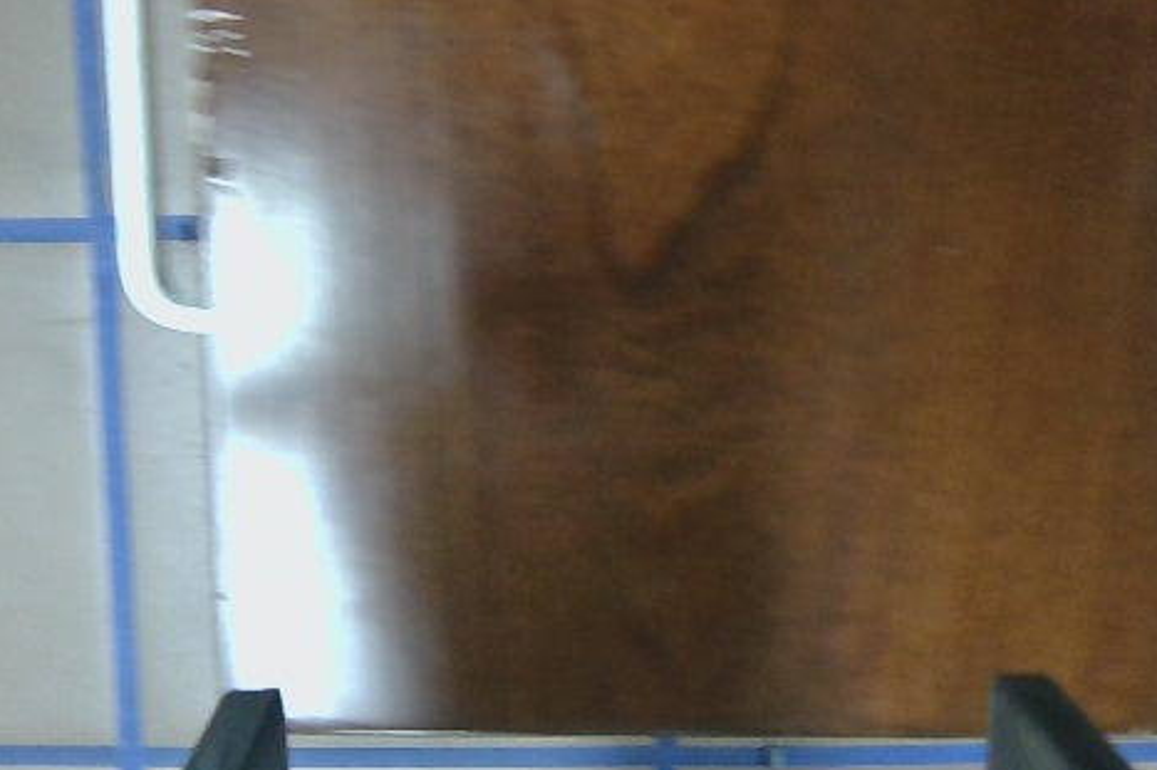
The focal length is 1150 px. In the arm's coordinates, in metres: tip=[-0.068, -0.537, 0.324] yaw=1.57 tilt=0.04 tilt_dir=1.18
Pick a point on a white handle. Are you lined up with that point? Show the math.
White handle: pixel (132, 199)
Going straight down, the gripper lands at: (573, 465)
Gap right in the image ≈ -0.133 m
Gap up in the image ≈ 0.065 m
Image right, in the arm's axes = (cos(yaw), sin(yaw)) = (cos(1.57), sin(1.57)) = (0.001, 1.000)
Image up, in the arm's axes = (-sin(yaw), cos(yaw)) = (-1.000, 0.001)
Move = gap right × image right + gap up × image up = -0.133 × (0.001, 1.000) + 0.065 × (-1.000, 0.001) = (-0.065, -0.133) m
New position = tip + move = (-0.068, -0.537) + (-0.065, -0.133) = (-0.133, -0.670) m
Distance to move = √((-0.065)² + (-0.133)²) = 0.148 m
Lined up (within 0.02 m)? 0.148 ≥ 0.02, so no
